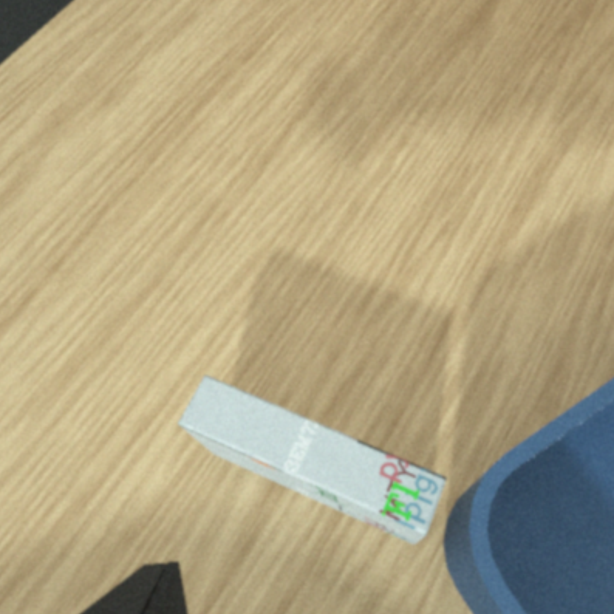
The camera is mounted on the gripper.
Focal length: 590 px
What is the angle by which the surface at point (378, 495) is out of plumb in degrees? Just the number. 90
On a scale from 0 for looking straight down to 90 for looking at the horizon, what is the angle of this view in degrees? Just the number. 26
